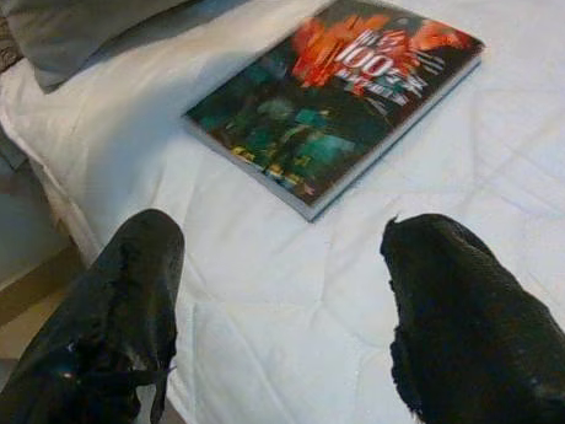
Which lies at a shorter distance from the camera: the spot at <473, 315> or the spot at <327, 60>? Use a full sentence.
Of the spot at <473, 315> and the spot at <327, 60>, the lower depth value goes to the spot at <473, 315>.
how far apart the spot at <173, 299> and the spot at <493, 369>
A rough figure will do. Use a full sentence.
Going straight from the spot at <173, 299> to the spot at <493, 369> covers 5 cm.
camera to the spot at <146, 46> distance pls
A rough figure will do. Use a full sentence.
The camera is separated from the spot at <146, 46> by 48 cm.
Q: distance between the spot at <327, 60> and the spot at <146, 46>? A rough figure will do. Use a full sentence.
The real-world distance between the spot at <327, 60> and the spot at <146, 46> is approximately 19 cm.
